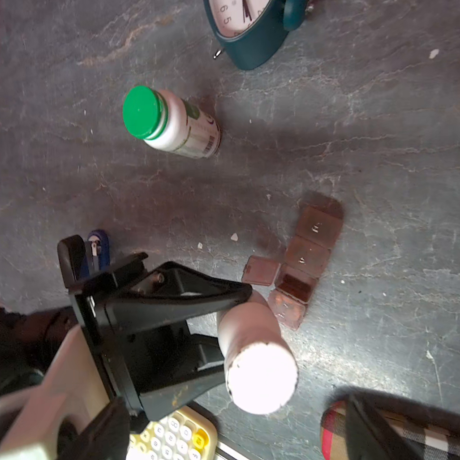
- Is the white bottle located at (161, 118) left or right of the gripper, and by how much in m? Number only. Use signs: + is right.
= -0.058
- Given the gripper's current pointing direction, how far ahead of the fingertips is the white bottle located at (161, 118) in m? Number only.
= 0.219
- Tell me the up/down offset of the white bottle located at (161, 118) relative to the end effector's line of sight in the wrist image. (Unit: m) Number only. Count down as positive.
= -0.061
